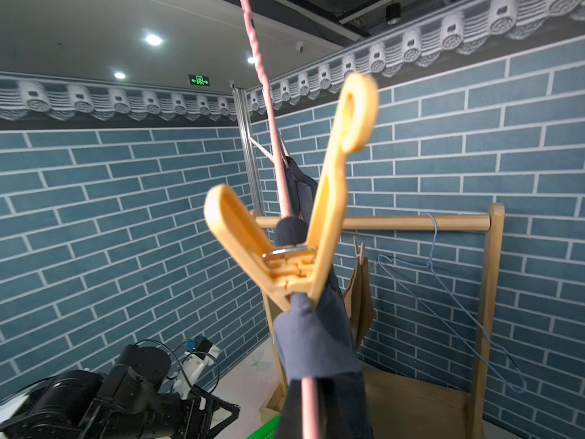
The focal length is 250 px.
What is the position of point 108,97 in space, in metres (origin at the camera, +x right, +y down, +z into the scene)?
(-0.464, -0.287, 0.658)

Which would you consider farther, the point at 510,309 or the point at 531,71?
the point at 510,309

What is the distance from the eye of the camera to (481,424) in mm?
64

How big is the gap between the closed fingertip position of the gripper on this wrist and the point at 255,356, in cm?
101.9

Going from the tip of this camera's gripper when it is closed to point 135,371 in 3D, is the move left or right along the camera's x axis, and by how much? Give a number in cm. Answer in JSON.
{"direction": "left", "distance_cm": 23.0}

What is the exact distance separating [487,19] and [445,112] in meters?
0.15

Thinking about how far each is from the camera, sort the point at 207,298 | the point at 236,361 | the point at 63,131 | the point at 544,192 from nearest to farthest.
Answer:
the point at 544,192 → the point at 63,131 → the point at 207,298 → the point at 236,361

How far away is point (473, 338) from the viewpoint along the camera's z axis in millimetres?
618

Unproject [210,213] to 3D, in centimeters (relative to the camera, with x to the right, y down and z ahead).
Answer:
(-2.2, -0.1, 6.7)

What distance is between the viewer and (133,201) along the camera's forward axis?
731 millimetres

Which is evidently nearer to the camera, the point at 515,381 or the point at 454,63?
the point at 454,63

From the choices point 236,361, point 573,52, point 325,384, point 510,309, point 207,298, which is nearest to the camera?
point 325,384

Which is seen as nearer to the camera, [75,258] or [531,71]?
[531,71]

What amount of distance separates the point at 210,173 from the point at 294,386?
0.90 metres

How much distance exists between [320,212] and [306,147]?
0.77m

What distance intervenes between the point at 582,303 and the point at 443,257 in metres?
0.26

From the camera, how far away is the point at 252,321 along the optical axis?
1.09 m

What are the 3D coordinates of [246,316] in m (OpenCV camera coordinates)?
(-0.193, 0.395, 1.069)

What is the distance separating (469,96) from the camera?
50.6 centimetres

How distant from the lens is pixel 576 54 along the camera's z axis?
399 mm

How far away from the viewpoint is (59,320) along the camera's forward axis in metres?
0.64

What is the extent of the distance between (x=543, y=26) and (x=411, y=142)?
0.27 m

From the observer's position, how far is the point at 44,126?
595 millimetres

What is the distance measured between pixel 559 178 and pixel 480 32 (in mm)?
299

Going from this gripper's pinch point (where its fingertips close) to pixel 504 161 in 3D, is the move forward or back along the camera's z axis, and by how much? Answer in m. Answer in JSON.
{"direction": "forward", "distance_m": 0.401}

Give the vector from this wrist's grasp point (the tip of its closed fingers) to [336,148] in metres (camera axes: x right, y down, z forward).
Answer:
(0.007, -0.072, -0.026)

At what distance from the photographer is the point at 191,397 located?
0.41 metres
